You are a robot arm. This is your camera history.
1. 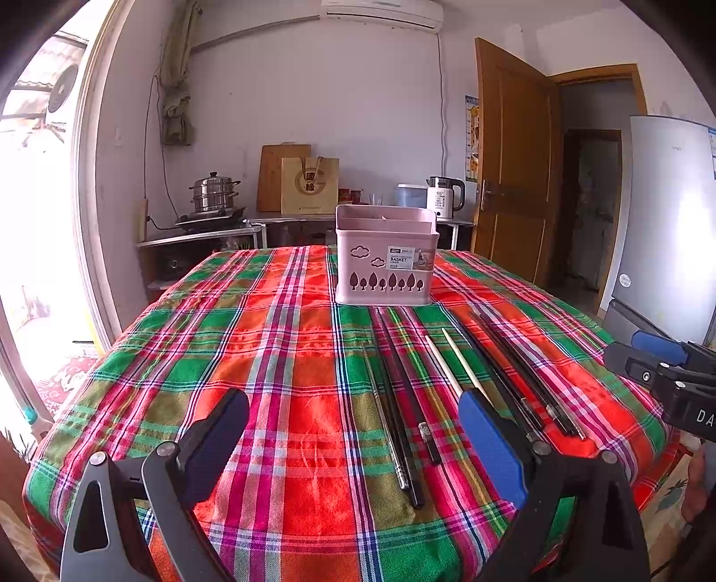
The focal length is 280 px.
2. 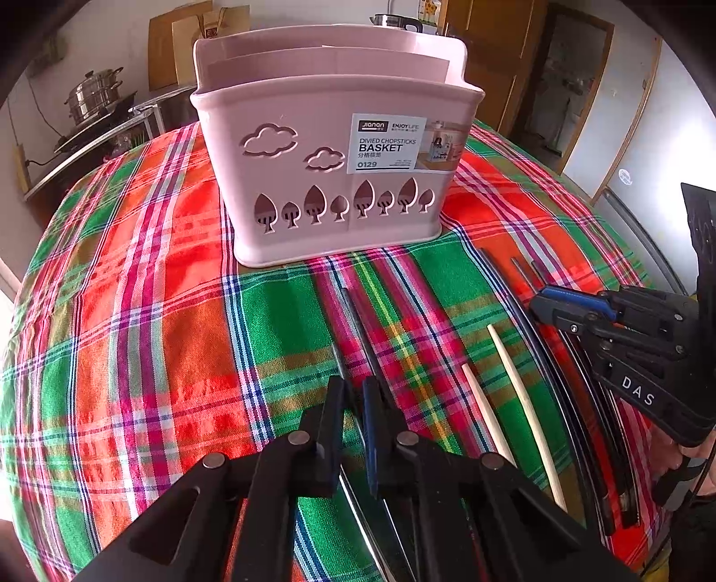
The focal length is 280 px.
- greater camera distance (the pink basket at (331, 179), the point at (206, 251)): The point at (206, 251).
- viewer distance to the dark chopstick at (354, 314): 0.5 ft.
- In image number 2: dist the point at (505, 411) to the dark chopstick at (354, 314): 0.3 ft.
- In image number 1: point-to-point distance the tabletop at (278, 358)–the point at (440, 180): 4.4 ft.
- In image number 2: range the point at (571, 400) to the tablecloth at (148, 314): 0.9 ft.
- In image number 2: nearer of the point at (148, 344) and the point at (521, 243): The point at (148, 344).
